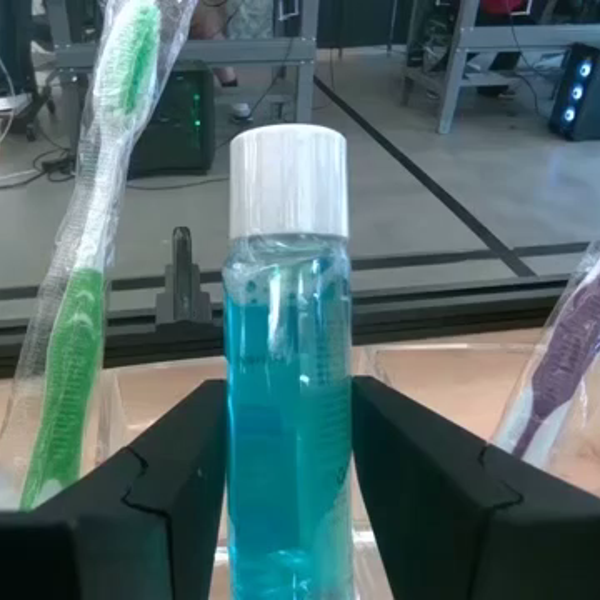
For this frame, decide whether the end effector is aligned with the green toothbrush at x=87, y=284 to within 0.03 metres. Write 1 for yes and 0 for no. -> 0
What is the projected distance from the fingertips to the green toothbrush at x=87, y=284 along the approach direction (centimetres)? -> That'd be 2.3 centimetres.
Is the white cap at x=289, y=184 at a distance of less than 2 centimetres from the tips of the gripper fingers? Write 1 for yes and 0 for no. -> 0
